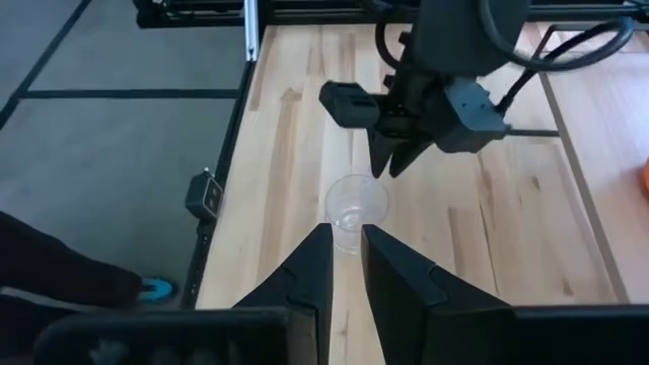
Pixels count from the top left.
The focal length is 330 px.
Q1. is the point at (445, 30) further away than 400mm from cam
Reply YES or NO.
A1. NO

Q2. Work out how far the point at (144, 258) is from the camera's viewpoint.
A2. 1396mm

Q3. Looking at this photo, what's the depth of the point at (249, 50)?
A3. 628mm

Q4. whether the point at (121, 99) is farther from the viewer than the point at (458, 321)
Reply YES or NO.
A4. YES

